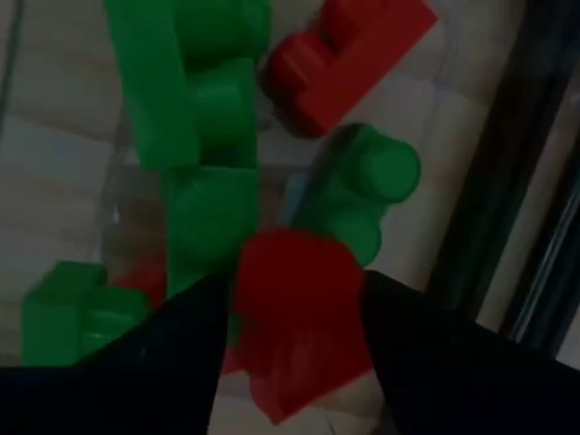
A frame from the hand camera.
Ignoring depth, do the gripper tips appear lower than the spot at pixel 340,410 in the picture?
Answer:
No.
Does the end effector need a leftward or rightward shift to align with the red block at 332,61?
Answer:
Easy: right.
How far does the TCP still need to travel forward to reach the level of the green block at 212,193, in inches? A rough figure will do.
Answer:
1 in.
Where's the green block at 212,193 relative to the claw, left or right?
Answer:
That's left.
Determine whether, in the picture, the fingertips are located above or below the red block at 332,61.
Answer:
In the picture, the fingertips are below the red block at 332,61.
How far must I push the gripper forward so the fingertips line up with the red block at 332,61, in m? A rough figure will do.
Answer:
Estimated 0.07 m.
